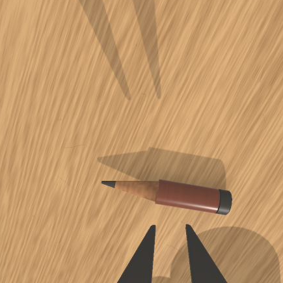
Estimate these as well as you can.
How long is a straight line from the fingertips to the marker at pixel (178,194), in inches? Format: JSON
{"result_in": 1.2}

